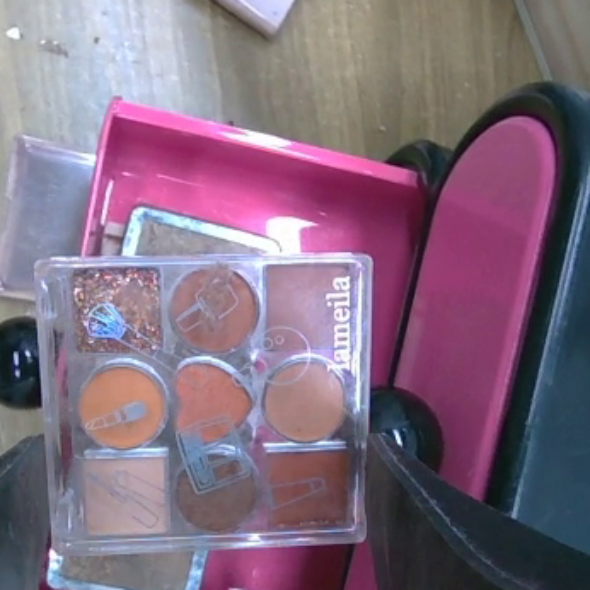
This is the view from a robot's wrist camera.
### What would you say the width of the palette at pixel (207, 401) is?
7.0 centimetres.

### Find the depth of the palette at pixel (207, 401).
14.6 centimetres.

